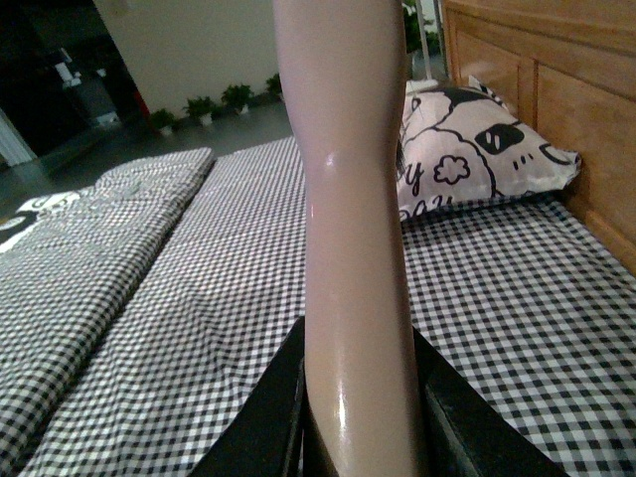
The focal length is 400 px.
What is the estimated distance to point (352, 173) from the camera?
96 mm

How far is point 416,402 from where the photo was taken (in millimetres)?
78

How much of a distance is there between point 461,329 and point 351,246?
0.573 metres

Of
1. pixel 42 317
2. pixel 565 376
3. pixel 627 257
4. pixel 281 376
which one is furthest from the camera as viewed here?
pixel 42 317

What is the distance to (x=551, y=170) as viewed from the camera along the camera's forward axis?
0.725 m

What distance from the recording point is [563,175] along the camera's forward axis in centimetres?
71.4

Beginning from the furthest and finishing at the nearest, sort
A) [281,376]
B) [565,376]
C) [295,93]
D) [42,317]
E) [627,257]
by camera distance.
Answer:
[42,317] → [627,257] → [565,376] → [295,93] → [281,376]

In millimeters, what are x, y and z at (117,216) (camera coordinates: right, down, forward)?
(-629, -85, 1238)

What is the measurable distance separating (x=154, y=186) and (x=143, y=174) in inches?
7.55

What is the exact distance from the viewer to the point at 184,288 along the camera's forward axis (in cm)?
92.0

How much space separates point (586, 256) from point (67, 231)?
1.372m

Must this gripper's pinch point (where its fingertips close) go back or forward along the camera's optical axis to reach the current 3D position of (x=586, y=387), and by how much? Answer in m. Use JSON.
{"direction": "forward", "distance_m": 0.376}

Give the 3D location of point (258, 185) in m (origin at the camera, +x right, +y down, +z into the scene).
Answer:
(-0.194, -0.191, 1.310)

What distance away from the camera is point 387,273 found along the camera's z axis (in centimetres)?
8.6

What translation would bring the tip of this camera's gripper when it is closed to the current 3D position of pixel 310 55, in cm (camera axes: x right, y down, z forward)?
(-1.0, -7.4, 0.7)

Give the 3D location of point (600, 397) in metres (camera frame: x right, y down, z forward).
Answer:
(0.333, 0.182, 0.461)

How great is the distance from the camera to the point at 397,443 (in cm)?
7.2

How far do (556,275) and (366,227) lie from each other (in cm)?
66.1

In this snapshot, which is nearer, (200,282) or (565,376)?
(565,376)

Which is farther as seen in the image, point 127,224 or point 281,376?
point 127,224

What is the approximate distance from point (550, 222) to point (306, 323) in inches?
31.32

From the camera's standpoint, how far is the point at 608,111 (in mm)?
586

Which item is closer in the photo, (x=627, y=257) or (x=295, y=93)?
(x=295, y=93)

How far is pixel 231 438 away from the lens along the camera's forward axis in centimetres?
6.3

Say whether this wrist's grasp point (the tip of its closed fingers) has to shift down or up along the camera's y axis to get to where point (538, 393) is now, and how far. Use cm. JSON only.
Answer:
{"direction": "down", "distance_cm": 16.4}

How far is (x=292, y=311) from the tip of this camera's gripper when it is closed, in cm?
66.4

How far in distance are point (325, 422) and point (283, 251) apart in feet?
2.824
